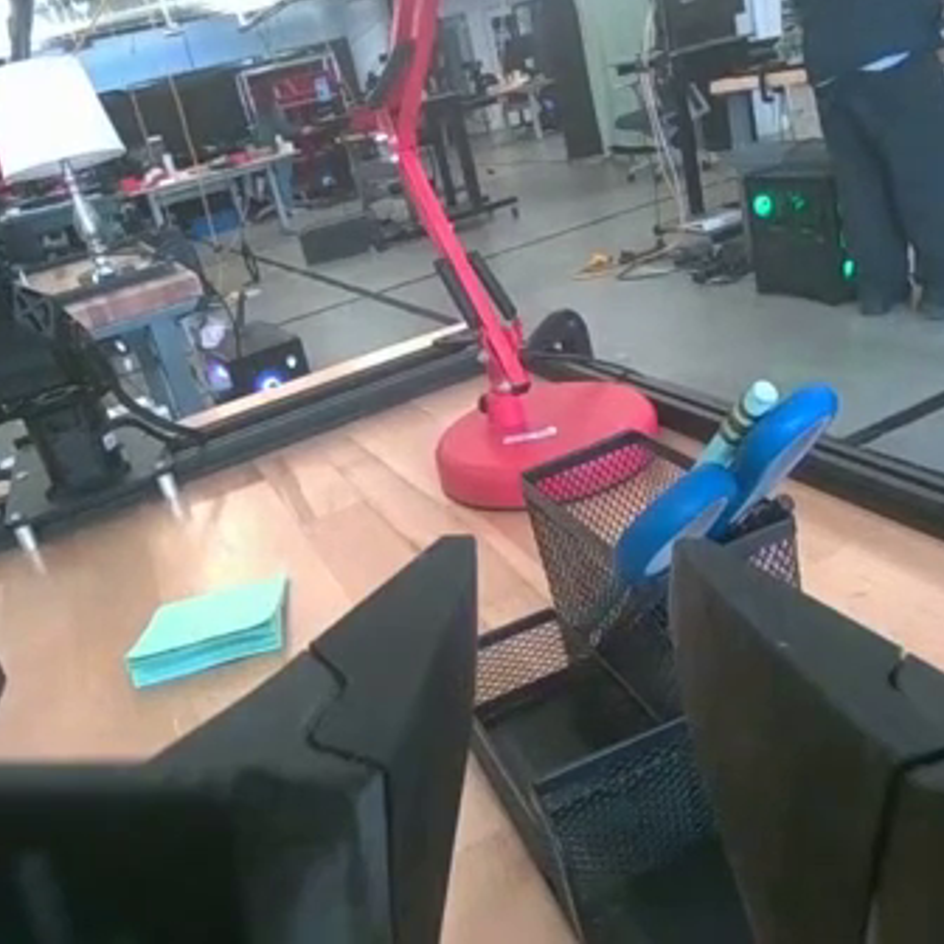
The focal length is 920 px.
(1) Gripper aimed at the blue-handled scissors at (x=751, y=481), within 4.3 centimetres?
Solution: No
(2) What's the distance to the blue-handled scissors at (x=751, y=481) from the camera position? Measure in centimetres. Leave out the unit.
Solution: 24.1
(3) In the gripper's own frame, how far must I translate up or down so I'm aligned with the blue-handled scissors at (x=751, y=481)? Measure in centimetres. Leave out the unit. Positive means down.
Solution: 4.0
